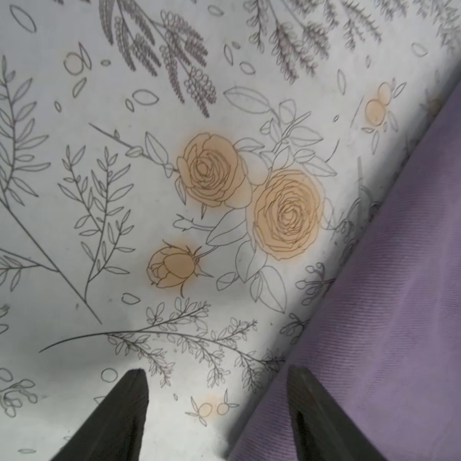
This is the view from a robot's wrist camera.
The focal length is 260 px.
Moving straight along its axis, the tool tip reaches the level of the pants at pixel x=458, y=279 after 0.048 metres.
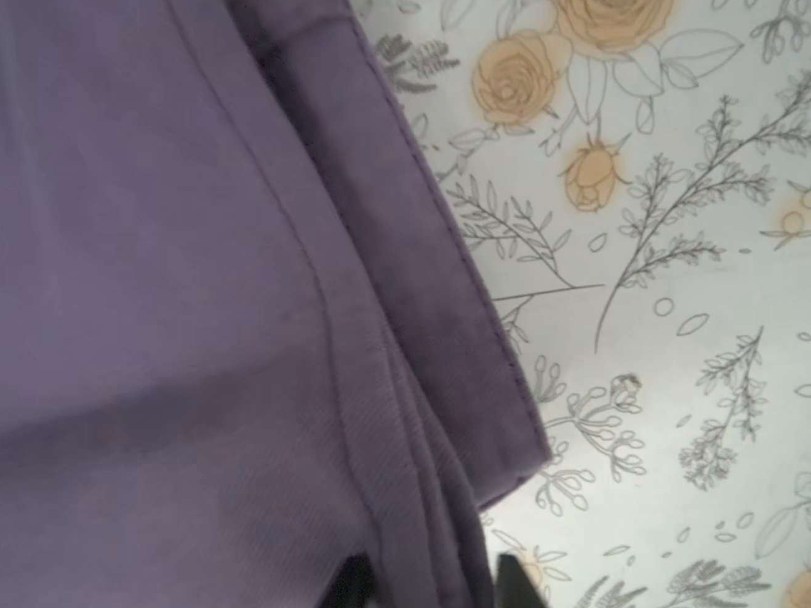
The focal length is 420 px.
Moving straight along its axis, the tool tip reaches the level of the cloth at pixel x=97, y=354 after 0.038 metres.
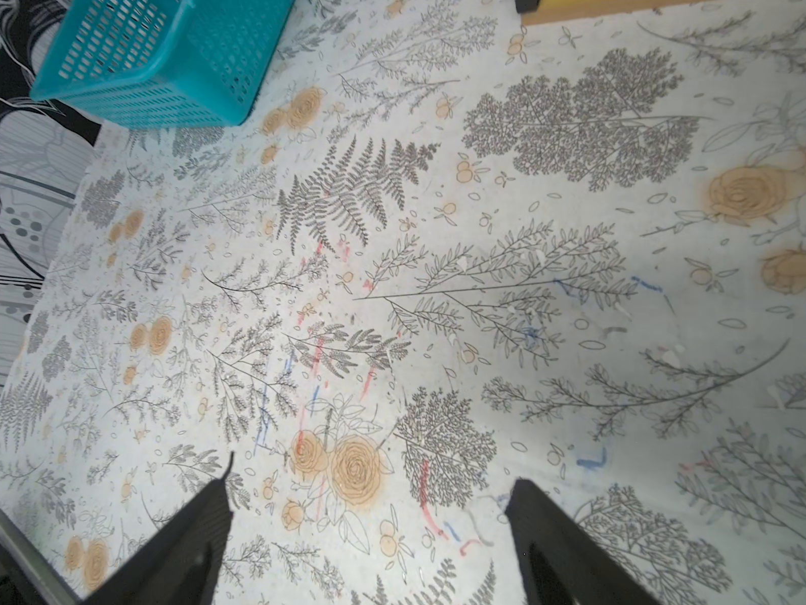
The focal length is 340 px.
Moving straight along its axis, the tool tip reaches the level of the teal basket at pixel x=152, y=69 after 0.266 metres.
